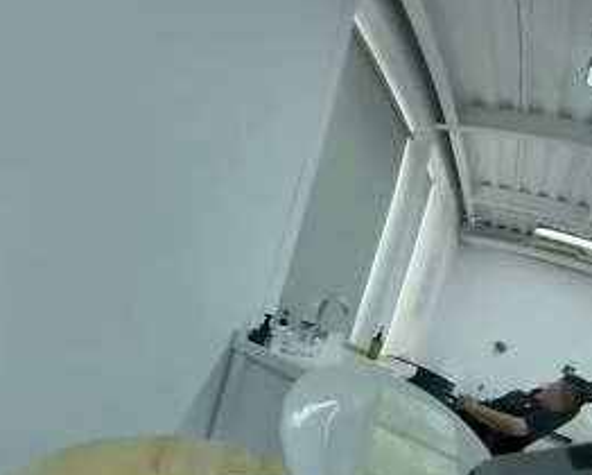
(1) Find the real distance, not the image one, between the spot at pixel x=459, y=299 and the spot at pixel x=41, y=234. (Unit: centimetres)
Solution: 466.8
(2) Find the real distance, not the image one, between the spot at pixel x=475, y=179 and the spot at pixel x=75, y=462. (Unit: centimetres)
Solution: 439.0
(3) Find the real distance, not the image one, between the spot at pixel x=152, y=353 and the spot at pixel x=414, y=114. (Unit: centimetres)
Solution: 234.0
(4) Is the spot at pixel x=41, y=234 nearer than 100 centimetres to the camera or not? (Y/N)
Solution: Y
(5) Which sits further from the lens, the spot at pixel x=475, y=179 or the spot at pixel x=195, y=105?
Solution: spot at pixel x=475, y=179
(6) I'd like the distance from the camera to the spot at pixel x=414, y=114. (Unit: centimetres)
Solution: 245.1
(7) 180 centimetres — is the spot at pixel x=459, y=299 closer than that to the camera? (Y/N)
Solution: N
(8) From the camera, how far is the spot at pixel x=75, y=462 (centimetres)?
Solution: 42.1
